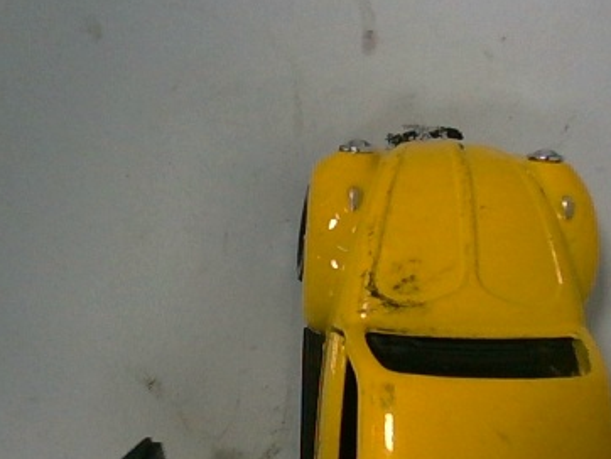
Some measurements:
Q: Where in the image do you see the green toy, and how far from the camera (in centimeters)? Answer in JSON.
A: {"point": null, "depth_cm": null}
